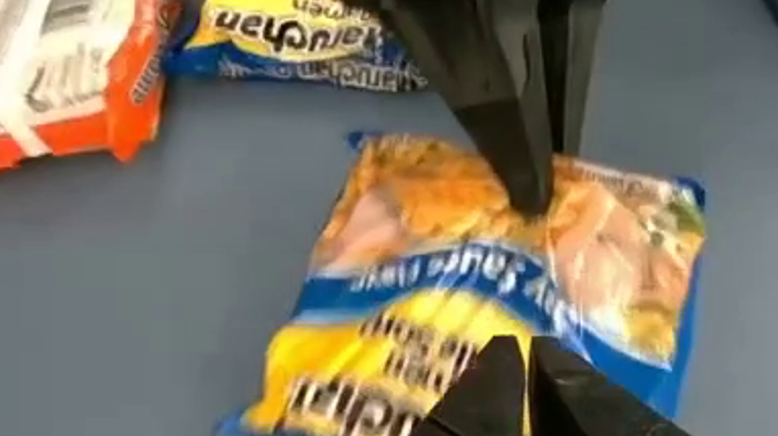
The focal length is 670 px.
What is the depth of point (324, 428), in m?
0.177
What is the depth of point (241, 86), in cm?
28.8
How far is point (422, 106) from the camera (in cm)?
28.0
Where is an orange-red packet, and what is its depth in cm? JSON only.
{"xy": [17, 80], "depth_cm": 24.2}
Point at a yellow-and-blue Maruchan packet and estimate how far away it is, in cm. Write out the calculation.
Location: (442, 271)
Opposite edges: (304, 286), (691, 342)
Apparent size = √((691 − 304)² + (342 − 286)²) = 391 px
True size ≈ 11.1 cm
Depth = focal length × true size / apparent size = 670 × 11.1 / 391 = 19.0 cm
